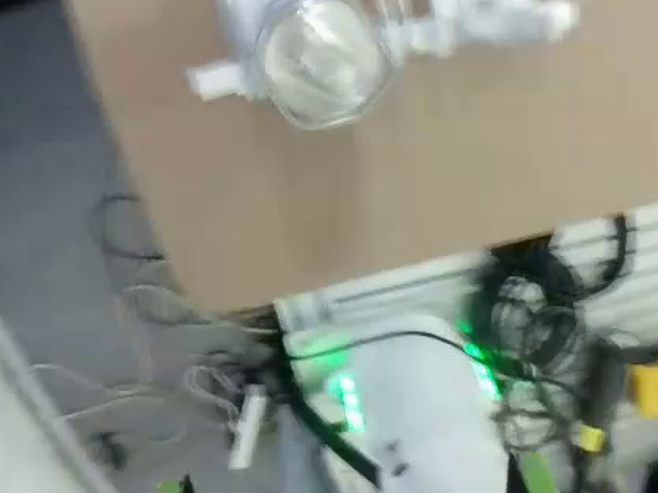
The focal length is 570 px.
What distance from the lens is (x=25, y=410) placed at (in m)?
1.480

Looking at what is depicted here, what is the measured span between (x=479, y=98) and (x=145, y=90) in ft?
0.715

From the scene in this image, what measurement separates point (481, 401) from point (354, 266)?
0.727 ft

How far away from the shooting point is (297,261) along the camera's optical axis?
0.410 m

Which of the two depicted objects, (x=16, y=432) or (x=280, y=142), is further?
(x=16, y=432)

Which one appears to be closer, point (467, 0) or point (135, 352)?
point (467, 0)

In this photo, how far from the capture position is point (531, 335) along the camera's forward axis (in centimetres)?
58.7

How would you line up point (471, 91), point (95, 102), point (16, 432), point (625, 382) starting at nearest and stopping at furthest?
point (471, 91)
point (625, 382)
point (95, 102)
point (16, 432)

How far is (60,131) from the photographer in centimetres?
120.1

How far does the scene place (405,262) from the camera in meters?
0.419

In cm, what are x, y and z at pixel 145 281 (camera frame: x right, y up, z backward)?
(-46.7, -8.2, -139.1)

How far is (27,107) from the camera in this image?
1165 millimetres

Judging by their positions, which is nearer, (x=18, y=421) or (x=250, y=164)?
(x=250, y=164)

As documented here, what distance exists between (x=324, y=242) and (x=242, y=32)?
0.516 feet

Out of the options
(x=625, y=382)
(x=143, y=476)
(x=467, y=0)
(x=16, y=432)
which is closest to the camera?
(x=467, y=0)

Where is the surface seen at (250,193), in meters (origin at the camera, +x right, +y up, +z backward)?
(-0.053, 0.036, -0.381)

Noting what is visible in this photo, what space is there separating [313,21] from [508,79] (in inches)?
8.01

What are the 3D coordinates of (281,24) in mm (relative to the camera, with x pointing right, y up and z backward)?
(-18, 85, -205)

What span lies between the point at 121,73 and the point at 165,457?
1.579 m

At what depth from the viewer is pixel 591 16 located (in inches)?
13.65

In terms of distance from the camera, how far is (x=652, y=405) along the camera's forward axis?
63.0 cm

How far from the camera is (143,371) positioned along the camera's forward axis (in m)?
1.504

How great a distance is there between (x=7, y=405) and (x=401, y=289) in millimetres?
1363
